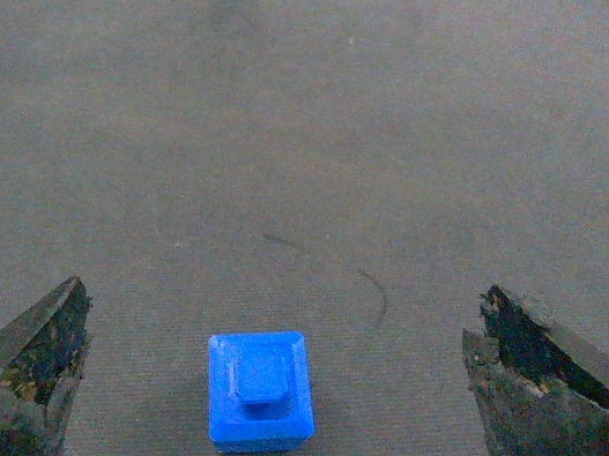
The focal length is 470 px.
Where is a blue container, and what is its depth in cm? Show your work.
Pixel: (260, 412)
Opposite edges: (210, 395), (309, 390)
Apparent span = √((309 - 210)² + (395 - 390)²) = 99 px
True span ≈ 4.3 cm
Depth = focal length × true span / apparent span = 470 × 4.3 / 99 = 20.4 cm
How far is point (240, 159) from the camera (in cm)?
37.8
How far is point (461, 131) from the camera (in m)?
0.404
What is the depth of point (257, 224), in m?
0.341
